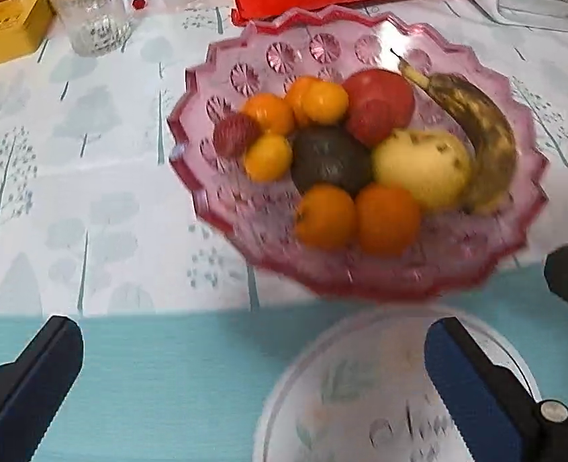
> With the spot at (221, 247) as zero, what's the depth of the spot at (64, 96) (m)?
around 0.083 metres
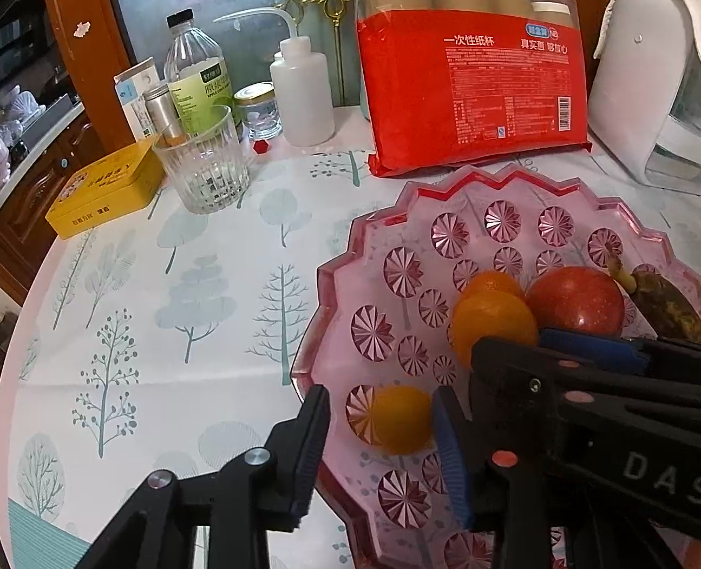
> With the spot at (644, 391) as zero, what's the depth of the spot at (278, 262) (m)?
around 0.207 metres
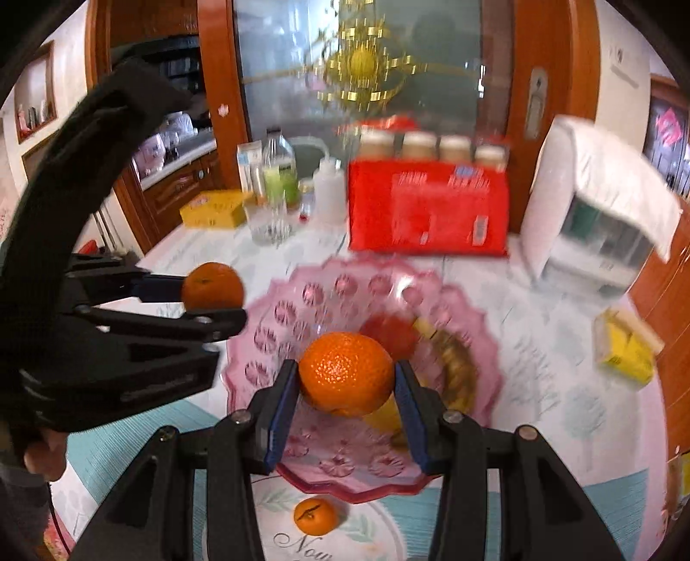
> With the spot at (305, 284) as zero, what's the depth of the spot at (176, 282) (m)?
around -0.173 metres
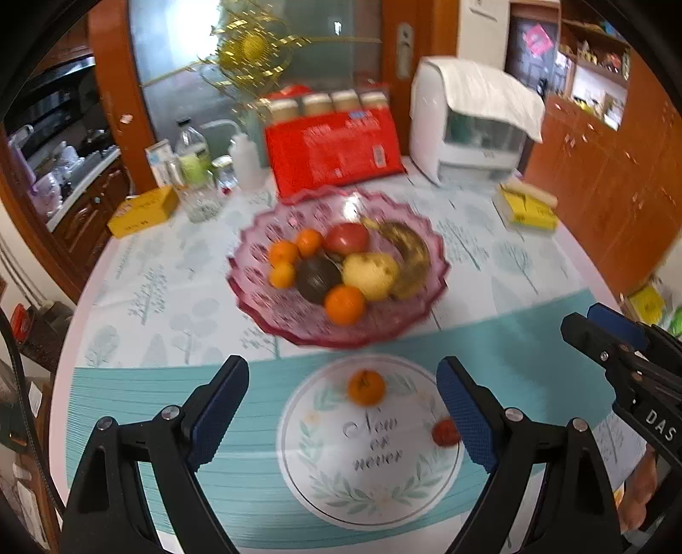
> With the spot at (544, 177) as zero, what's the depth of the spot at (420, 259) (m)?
around -1.203 metres
